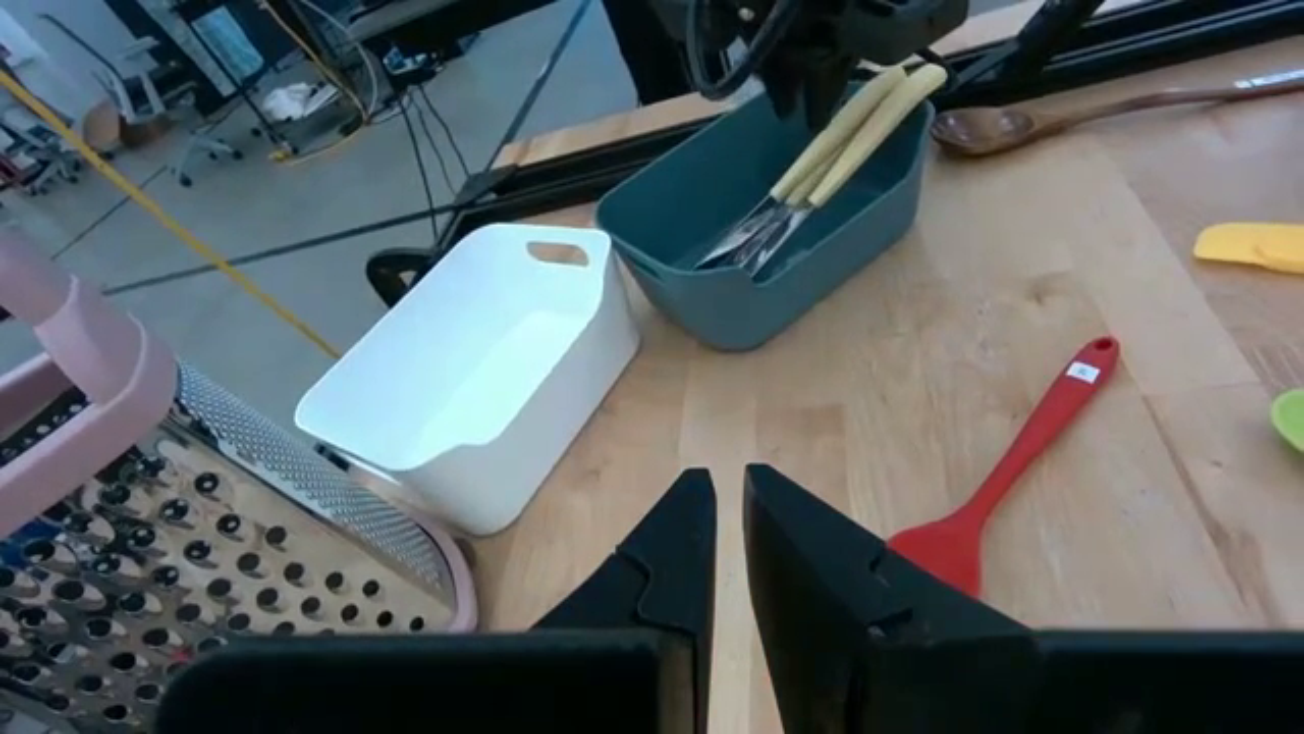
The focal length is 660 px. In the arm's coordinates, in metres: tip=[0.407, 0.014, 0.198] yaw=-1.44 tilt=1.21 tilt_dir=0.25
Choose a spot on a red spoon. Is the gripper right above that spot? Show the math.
Red spoon: pixel (940, 543)
Going straight down, the gripper lands: below the picture
Gap right in the picture: about 0.059 m
Gap up in the picture: about 0.095 m
Picture right, in the arm's axes = (cos(yaw), sin(yaw)) = (cos(-1.44), sin(-1.44)) = (0.130, -0.991)
Picture up, in the arm's axes = (-sin(yaw), cos(yaw)) = (0.991, 0.130)
Move = gap right * picture right + gap up * picture up = 0.059 * (0.130, -0.991) + 0.095 * (0.991, 0.130) = (0.102, -0.046) m
Target = tip + move = (0.407, 0.014) + (0.102, -0.046) = (0.509, -0.032) m
Length of the move = sqrt(0.102^2 + (-0.046)^2) = 0.112 m
Lined up (within 0.02 m)? 0.112 >= 0.02, so no
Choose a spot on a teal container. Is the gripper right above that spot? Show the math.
Teal container: pixel (673, 211)
Going straight down, the gripper lands: below the picture
Gap right in the picture: about -0.044 m
Gap up in the picture: about 0.377 m
Picture right, in the arm's axes = (cos(yaw), sin(yaw)) = (cos(-1.44), sin(-1.44)) = (0.130, -0.991)
Picture up, in the arm's axes = (-sin(yaw), cos(yaw)) = (0.991, 0.130)
Move = gap right * picture right + gap up * picture up = -0.044 * (0.130, -0.991) + 0.377 * (0.991, 0.130) = (0.368, 0.093) m
Target = tip + move = (0.407, 0.014) + (0.368, 0.093) = (0.775, 0.107) m
Length of the move = sqrt(0.368^2 + 0.093^2) = 0.380 m
Lined up (within 0.02 m)? 0.380 >= 0.02, so no
